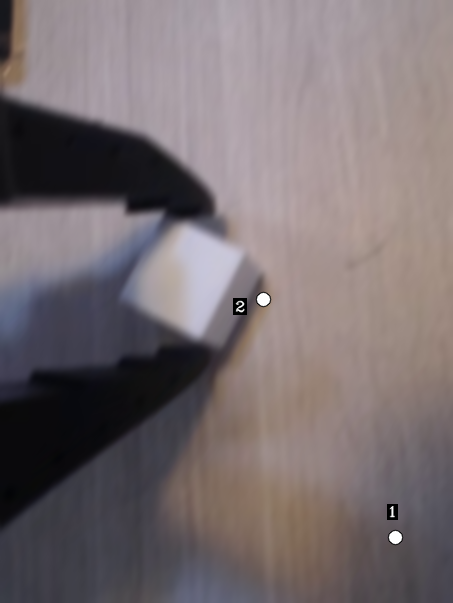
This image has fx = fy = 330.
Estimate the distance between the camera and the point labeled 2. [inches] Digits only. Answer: 4.8
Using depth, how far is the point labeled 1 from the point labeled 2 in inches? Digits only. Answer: 3.6
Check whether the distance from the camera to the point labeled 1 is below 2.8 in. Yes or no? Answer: no
